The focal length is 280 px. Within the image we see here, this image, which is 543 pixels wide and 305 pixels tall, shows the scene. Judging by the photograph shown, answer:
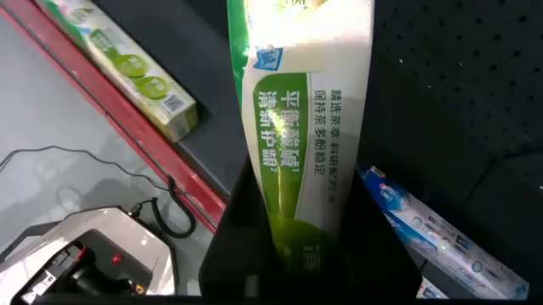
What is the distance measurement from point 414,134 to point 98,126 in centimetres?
127.7

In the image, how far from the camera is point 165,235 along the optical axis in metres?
1.15

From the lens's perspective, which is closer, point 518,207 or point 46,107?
point 518,207

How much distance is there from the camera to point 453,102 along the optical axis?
1.218 feet

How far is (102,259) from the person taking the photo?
90.5cm

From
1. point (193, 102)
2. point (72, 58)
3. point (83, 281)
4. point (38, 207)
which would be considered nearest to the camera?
point (193, 102)

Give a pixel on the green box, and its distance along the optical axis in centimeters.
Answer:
(127, 72), 27.6 centimeters

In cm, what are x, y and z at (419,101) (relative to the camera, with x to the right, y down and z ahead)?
(20.3, -6.8, 38.6)

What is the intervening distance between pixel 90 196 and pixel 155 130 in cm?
106.5

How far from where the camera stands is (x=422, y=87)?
1.270 ft

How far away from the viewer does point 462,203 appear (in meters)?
0.35

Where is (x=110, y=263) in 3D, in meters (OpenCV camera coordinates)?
(-0.517, 0.365, 0.904)

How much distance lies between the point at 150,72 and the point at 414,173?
327mm

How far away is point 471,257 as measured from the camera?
0.936ft

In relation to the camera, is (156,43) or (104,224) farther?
(104,224)

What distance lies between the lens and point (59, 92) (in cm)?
124.8

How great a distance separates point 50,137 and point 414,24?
1.41 metres

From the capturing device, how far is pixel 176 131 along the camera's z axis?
293 mm
